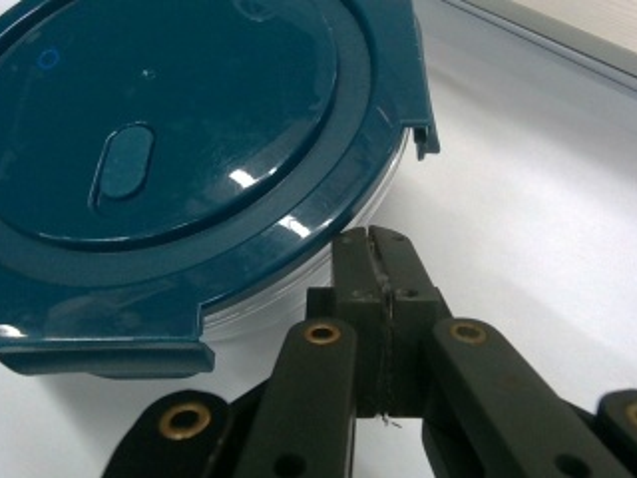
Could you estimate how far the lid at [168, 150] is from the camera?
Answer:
11.4cm
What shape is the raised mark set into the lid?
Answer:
An elongated rounded oval
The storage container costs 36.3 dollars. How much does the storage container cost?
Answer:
The storage container costs 36.3 dollars.
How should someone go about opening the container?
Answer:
Unclip the side flaps first, then lift
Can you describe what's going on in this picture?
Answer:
A clear container with a glossy dark teal lid sits on a white surface. A black gripper with brass-coloured rings at its joints reaches in from the bottom, its jaws closed near the container's edge.
